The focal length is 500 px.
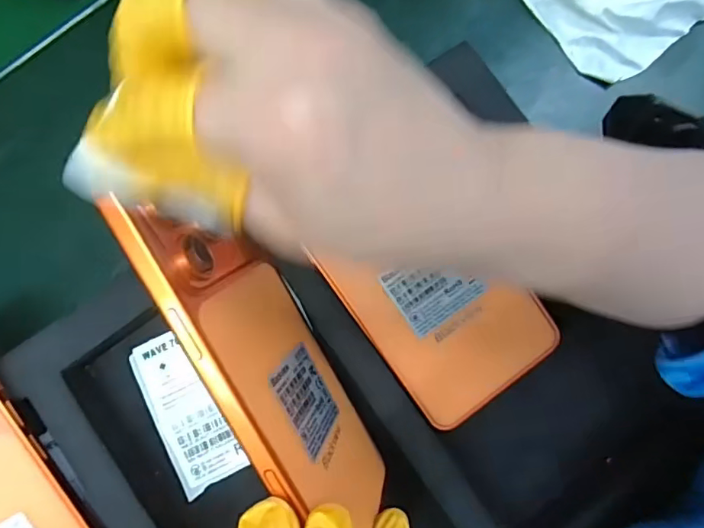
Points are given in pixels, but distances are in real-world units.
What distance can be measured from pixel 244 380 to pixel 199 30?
0.107 metres

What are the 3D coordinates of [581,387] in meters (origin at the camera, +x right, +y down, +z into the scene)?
(0.111, 0.059, 0.242)

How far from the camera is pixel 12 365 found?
0.228 meters

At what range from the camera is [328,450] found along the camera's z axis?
0.198 m

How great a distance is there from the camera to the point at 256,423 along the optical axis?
0.543 feet

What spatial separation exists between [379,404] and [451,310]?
0.172ft

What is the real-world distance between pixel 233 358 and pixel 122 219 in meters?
0.056

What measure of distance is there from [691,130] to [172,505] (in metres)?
0.281

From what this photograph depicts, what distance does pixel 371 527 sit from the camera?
0.200m

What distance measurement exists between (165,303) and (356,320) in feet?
0.304

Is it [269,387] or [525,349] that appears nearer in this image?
[269,387]

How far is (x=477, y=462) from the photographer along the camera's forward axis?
248mm

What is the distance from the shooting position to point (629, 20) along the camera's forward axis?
10.03 inches

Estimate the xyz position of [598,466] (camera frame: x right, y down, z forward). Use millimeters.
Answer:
(116, 94, 238)

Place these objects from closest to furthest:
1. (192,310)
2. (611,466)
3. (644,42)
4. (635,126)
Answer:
(192,310) → (635,126) → (611,466) → (644,42)

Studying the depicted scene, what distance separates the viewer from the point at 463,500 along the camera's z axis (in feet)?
0.725

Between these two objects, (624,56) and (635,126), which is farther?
(624,56)

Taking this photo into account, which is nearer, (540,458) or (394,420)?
(394,420)

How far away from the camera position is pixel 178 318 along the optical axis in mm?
159

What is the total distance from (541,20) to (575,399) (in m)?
0.200

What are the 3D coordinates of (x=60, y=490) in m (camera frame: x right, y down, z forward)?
(-0.122, 0.094, 0.225)

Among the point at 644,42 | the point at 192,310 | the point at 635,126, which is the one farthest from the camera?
the point at 644,42

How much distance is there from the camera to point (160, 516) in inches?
9.29
